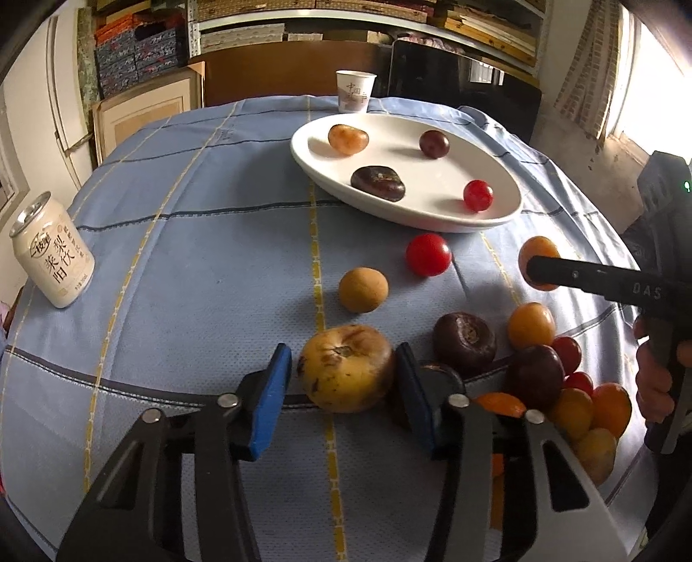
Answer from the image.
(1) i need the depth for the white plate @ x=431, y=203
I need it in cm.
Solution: approx. 23.8 cm
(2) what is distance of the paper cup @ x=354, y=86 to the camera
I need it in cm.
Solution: approx. 37.3 cm
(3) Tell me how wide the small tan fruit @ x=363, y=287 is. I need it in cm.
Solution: approx. 2.9 cm
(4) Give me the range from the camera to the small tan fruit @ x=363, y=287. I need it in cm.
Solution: approx. 15.1 cm
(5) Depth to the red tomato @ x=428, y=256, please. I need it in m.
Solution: approx. 0.171 m
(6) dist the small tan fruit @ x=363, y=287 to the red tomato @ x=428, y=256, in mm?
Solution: approx. 54 mm
